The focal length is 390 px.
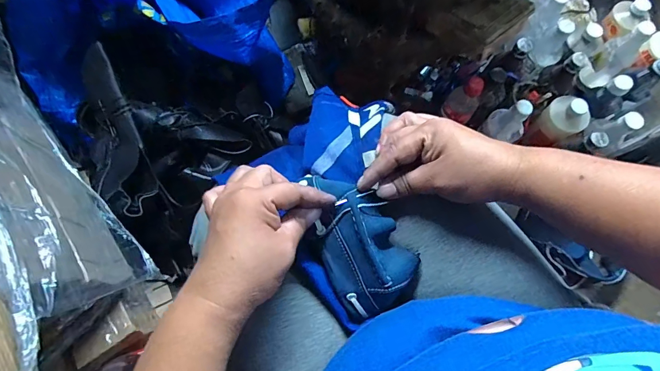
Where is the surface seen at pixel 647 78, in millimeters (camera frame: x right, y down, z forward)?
(589, -197, 717)

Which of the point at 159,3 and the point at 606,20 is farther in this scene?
the point at 606,20

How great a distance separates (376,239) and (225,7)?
1.741ft

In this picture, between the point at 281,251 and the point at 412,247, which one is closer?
the point at 281,251

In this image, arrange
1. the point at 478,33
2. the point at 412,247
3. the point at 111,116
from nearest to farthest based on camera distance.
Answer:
the point at 412,247 → the point at 478,33 → the point at 111,116

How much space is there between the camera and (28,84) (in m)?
0.681

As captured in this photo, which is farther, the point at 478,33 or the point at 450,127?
the point at 478,33

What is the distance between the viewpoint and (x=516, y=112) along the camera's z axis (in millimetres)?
682

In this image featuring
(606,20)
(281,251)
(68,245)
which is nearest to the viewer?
(281,251)

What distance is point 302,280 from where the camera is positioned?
33.8cm

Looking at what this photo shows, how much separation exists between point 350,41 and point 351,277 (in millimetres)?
403

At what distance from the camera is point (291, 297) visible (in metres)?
0.332

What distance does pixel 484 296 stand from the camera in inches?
12.87

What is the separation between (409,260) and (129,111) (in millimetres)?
501

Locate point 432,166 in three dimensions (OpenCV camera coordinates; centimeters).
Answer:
(8.4, -1.5, 31.7)

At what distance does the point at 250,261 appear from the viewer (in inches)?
10.15

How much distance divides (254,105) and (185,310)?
48.3cm

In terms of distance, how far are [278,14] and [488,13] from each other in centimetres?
49.7

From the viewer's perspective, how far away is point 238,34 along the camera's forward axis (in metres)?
0.572

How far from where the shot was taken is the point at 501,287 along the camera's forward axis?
0.326 metres

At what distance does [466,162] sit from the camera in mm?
304

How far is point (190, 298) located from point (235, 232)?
5.0 cm

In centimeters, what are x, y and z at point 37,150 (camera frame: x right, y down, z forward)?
(-39.5, -4.8, 52.3)
